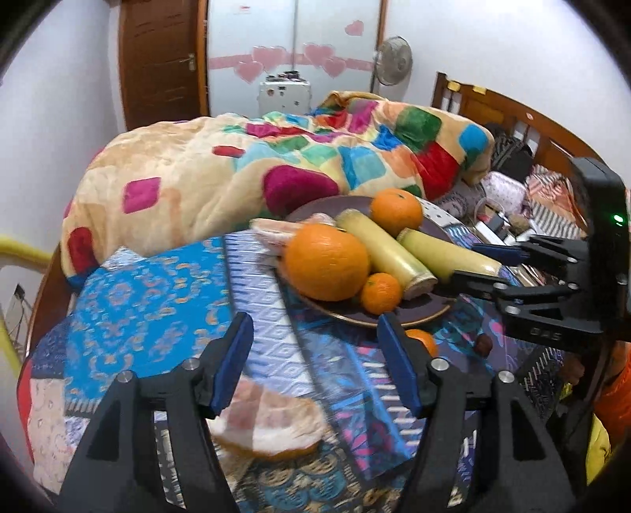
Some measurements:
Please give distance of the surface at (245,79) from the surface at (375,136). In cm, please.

About 143.2 cm.

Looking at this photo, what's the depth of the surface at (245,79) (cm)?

About 146.7 cm.

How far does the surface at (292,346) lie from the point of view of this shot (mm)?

About 177 mm.

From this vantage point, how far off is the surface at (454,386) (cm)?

About 6.1 cm.

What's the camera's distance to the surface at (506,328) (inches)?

About 4.3 in.

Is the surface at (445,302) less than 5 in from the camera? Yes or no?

No.

